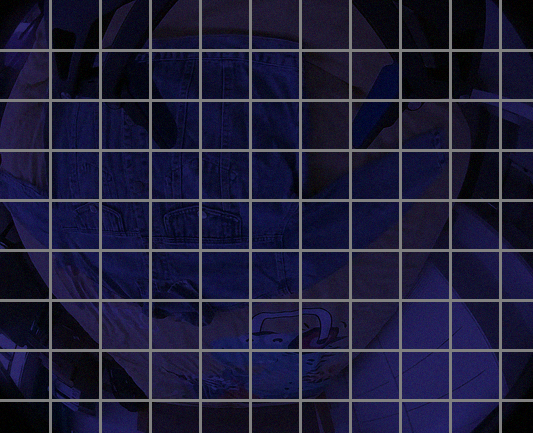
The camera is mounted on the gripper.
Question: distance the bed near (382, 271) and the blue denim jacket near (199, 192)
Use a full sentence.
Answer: A string stretched from the bed near (382, 271) to the blue denim jacket near (199, 192) would measure 47.3 cm.

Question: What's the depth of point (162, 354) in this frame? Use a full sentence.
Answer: Seen from the camera, point (162, 354) lies at a depth of 59.1 cm.

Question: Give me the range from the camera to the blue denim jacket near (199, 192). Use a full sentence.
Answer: From the lens, the blue denim jacket near (199, 192) is about 30.2 cm away.

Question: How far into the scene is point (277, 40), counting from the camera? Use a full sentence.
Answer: Point (277, 40) appears at a camera distance of 20.4 cm.

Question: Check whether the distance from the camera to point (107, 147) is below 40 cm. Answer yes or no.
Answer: Yes

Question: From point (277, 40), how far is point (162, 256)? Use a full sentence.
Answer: The straight-line distance between point (277, 40) and point (162, 256) is 40.2 cm.

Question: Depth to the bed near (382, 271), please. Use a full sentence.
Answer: The distance from the camera to the bed near (382, 271) is 45.6 cm.

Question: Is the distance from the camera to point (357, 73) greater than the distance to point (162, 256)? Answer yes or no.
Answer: No

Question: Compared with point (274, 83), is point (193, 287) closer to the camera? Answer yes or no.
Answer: No

